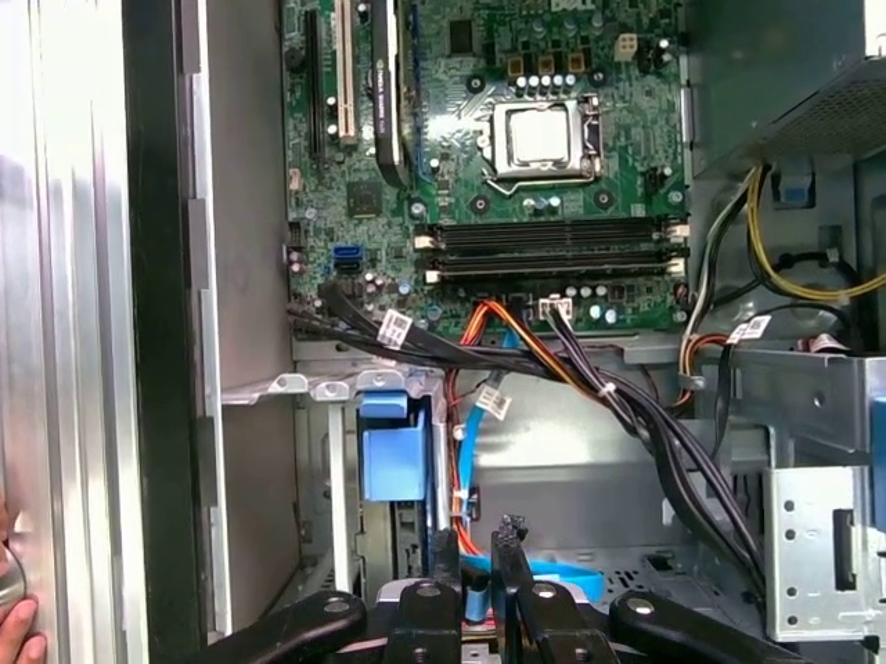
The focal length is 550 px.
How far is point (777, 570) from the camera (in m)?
0.188
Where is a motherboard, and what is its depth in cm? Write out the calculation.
Pixel: (485, 148)
Opposite edges: (288, 168), (683, 168)
Size in the image = 683 - 288 = 395 px
Physical size: about 24.2 cm
Depth = focal length * physical size / size in the image = 550 * 24.2 / 395 = 33.7 cm
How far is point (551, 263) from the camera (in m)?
0.325
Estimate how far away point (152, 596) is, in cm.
18.5
